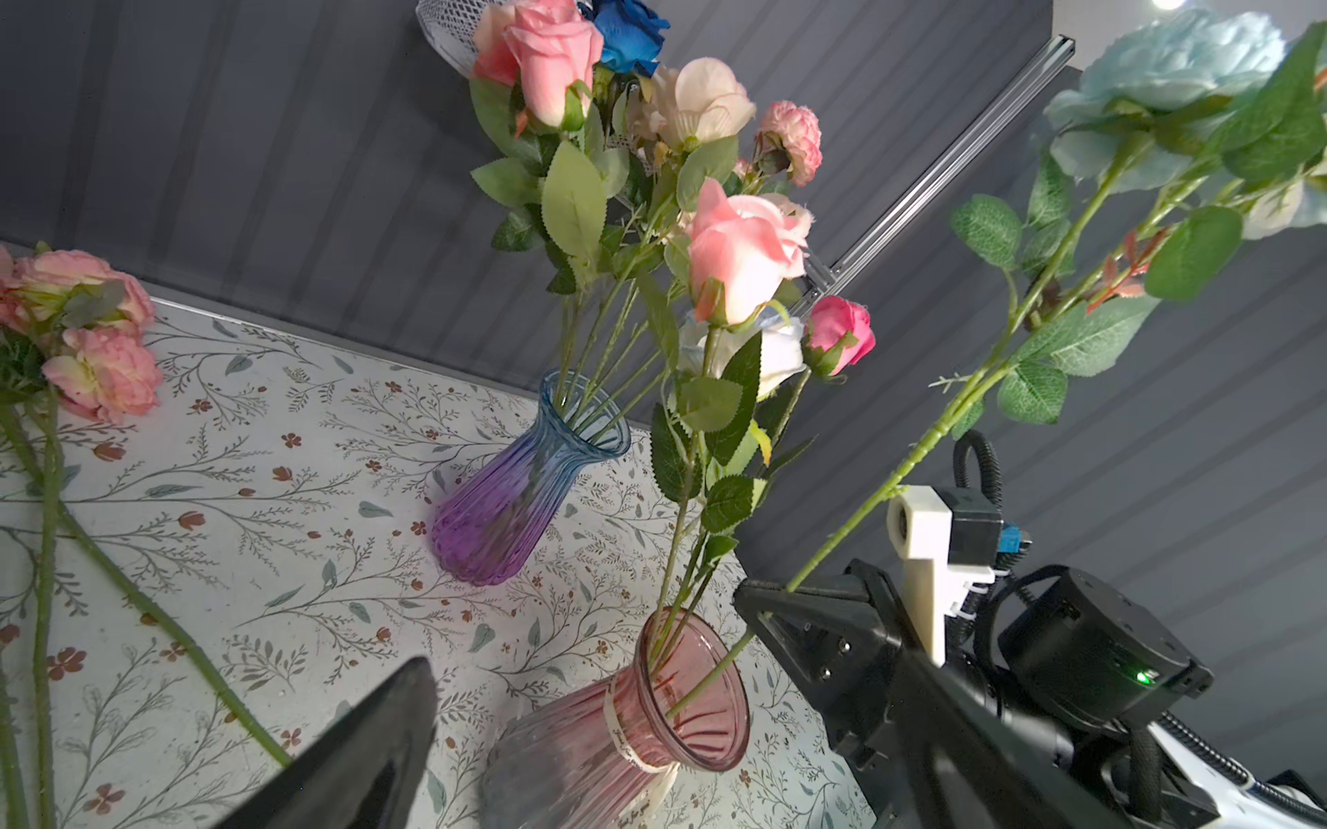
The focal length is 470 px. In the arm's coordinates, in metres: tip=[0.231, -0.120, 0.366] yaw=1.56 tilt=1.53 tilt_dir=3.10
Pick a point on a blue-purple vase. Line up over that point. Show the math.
Blue-purple vase: pixel (517, 494)
Going straight down, the gripper lands: below the picture
Offset right in the picture ≈ 0.015 m
Offset up in the picture ≈ 0.289 m
Picture right, in the arm's axes = (cos(yaw), sin(yaw)) = (cos(1.56), sin(1.56)) = (0.011, 1.000)
Picture up, in the arm's axes = (-sin(yaw), cos(yaw)) = (-1.000, 0.011)
Move = offset right · picture right + offset up · picture up = 0.015 · (0.011, 1.000) + 0.289 · (-1.000, 0.011) = (-0.289, 0.018) m
Target = tip + move = (0.231, -0.120) + (-0.289, 0.018) = (-0.058, -0.102) m
Distance to move = √((-0.289)² + 0.018²) = 0.290 m
Already lined up (within 0.02 m)? 0.290 ≥ 0.02, so no
